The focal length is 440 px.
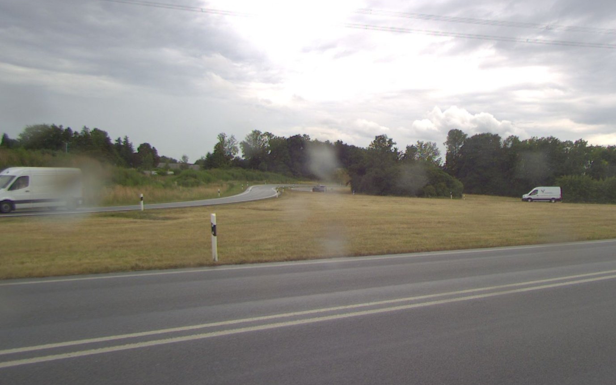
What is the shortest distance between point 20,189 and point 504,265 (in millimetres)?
27079

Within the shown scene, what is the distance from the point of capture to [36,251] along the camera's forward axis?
1090 centimetres

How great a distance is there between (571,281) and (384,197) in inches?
1910

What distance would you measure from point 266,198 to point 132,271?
37.4m

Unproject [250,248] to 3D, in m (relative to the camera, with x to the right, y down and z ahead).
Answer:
(-1.53, 1.46, 12.07)

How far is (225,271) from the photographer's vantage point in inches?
336

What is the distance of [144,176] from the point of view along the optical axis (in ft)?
171

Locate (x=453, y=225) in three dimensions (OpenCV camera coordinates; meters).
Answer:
(6.76, 1.45, 19.88)

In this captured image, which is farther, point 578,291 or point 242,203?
point 242,203

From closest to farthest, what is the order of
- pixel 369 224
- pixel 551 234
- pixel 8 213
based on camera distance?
pixel 551 234
pixel 369 224
pixel 8 213

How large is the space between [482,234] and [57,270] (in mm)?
13824

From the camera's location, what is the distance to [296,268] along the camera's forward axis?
8.89 m

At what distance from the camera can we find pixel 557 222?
22857 mm

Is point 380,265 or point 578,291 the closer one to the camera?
point 578,291

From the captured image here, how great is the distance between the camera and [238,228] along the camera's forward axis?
1726 centimetres

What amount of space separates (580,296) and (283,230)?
11.0m

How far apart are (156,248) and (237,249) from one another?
2.10 m

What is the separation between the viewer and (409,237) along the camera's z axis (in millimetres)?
15017

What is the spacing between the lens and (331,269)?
8.76 metres

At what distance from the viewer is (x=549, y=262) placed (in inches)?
376

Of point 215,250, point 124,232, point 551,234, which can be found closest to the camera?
point 215,250

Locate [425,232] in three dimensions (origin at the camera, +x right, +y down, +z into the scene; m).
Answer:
(4.43, 1.47, 16.27)

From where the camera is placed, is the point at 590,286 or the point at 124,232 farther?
the point at 124,232
